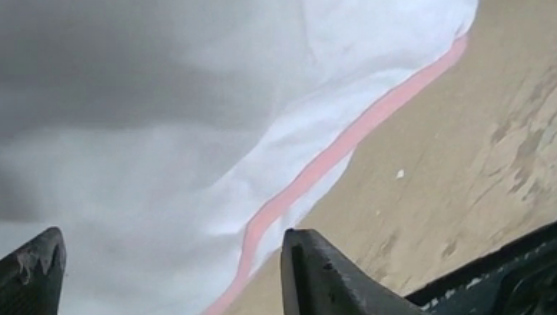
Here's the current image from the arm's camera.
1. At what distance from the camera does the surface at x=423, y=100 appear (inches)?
Approximately 10.7 inches.
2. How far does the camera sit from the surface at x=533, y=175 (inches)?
16.0 inches.
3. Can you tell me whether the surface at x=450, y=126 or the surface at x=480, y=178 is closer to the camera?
The closer one is the surface at x=450, y=126.
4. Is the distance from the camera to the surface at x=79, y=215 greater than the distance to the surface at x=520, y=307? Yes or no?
no
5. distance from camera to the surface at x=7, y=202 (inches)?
6.3 inches from the camera.
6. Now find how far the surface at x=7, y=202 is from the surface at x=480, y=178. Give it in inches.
It's about 10.6 inches.
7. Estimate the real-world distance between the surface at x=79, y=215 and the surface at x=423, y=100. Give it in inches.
Somewhere around 6.3 inches.
